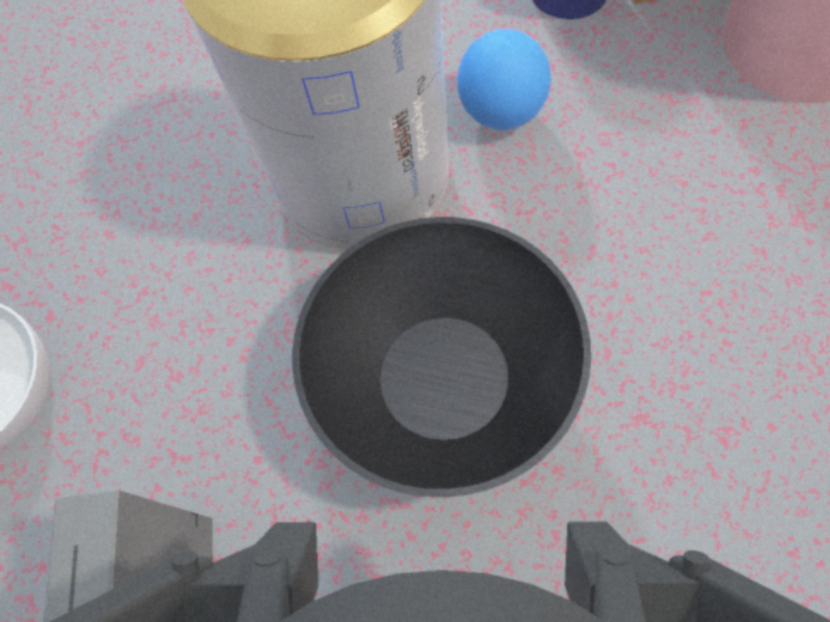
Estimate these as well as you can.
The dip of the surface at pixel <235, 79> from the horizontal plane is 89 degrees.
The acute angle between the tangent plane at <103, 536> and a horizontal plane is 0 degrees.
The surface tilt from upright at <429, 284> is 40 degrees.
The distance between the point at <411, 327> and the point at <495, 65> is 4.3 in.
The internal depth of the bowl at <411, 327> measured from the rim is 1.3 in.
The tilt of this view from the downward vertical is 24 degrees.
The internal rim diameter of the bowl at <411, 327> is 3.7 in.
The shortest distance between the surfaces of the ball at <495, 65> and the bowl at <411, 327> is 2.4 in.
